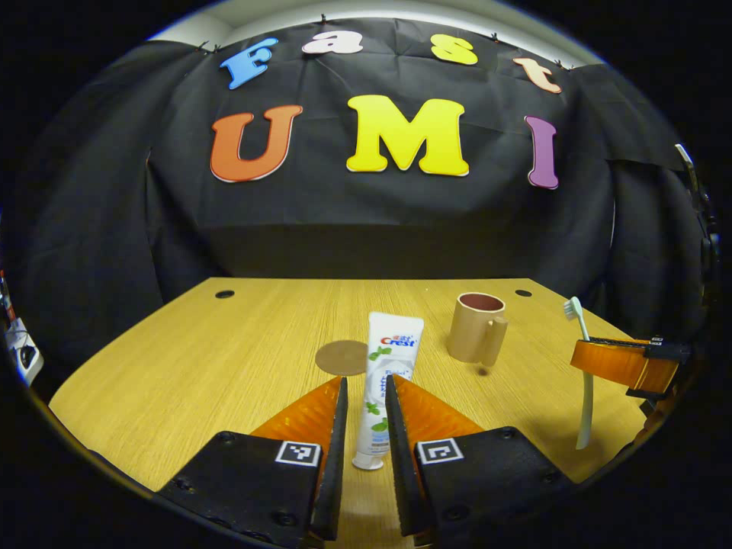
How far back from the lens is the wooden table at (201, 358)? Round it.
~12 inches

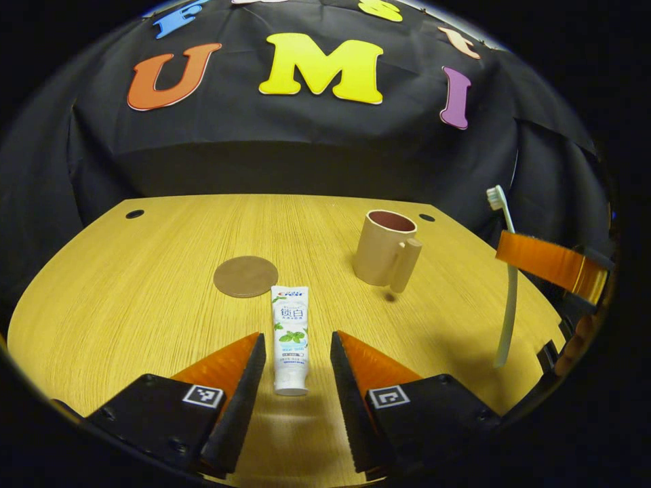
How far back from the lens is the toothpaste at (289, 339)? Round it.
~7 inches

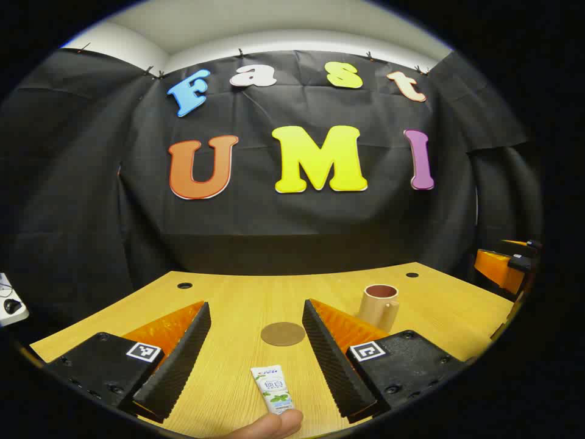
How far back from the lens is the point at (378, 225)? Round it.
~29 inches

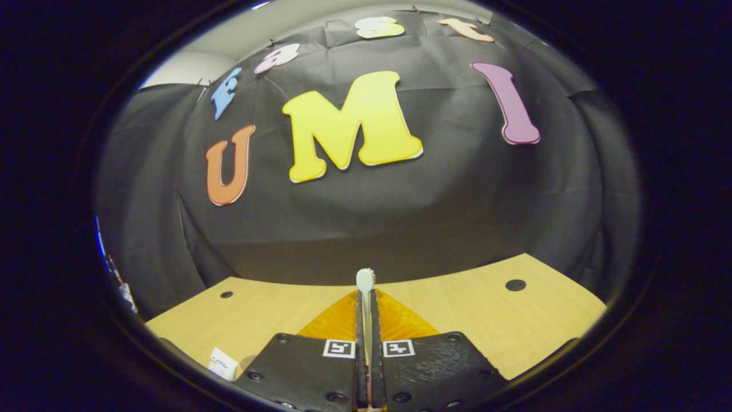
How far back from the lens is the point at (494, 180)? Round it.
~14 inches

